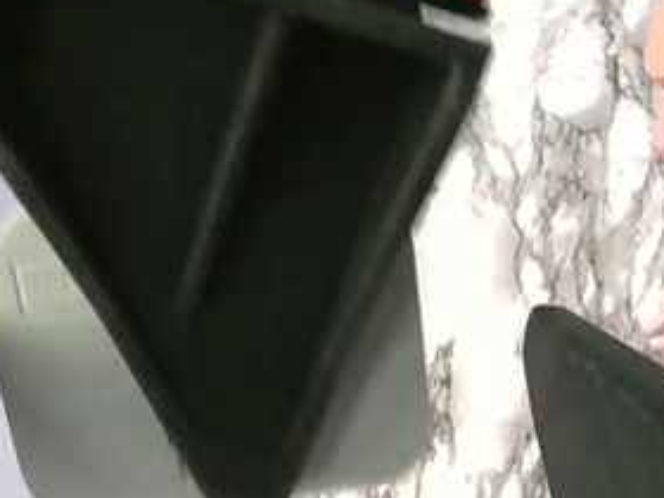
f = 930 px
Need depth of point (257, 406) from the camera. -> around 5 inches
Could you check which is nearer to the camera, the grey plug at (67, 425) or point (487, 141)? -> the grey plug at (67, 425)
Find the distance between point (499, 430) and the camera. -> around 19 inches
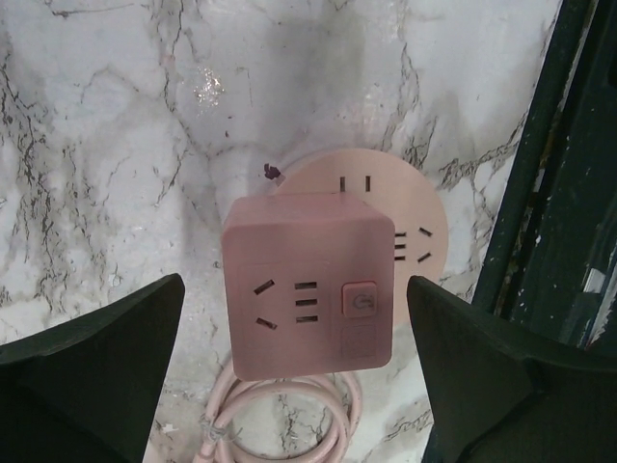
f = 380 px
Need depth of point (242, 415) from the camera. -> around 9 inches
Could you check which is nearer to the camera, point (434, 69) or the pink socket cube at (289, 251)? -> the pink socket cube at (289, 251)
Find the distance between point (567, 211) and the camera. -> around 9 inches
